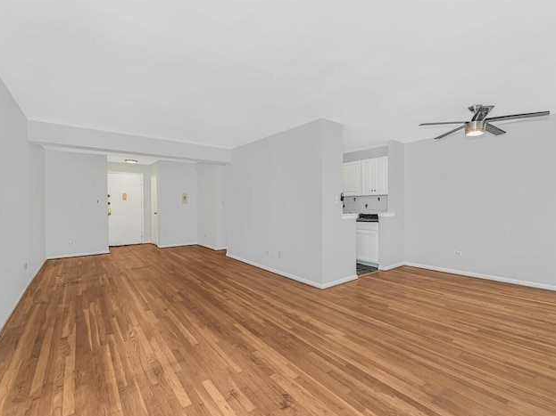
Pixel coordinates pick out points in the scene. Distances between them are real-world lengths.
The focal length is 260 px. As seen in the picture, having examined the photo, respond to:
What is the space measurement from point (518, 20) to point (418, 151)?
3.67 metres

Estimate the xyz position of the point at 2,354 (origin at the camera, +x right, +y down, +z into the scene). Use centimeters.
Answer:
(-233, 124, 221)

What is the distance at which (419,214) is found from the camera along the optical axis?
5.37m

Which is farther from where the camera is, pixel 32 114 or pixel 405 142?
pixel 405 142

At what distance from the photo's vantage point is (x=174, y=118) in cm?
394

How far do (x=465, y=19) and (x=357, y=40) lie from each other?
716 millimetres

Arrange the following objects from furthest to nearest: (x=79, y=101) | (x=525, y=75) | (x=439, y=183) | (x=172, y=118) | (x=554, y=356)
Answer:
(x=439, y=183) → (x=172, y=118) → (x=79, y=101) → (x=525, y=75) → (x=554, y=356)

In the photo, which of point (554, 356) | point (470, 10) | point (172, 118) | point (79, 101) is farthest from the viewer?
point (172, 118)

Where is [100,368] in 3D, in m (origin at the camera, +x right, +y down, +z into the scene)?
(-1.37, 1.24, 2.02)

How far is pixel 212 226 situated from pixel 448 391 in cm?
650

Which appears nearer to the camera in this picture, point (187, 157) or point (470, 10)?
point (470, 10)

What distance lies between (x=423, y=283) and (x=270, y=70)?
3.90 m

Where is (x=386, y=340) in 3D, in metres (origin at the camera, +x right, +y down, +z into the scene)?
(1.01, 1.23, 2.46)

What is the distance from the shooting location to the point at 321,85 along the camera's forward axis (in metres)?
2.89

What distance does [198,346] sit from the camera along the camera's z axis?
92.7 inches

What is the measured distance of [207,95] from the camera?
10.3 feet

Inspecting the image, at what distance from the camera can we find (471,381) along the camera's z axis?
74.6 inches

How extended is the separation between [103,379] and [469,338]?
3.12 metres

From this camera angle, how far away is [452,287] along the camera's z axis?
4081 millimetres

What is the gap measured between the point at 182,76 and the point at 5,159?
2.25 metres

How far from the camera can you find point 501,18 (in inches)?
72.5

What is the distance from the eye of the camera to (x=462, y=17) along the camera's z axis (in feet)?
6.00

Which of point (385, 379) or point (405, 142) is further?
point (405, 142)
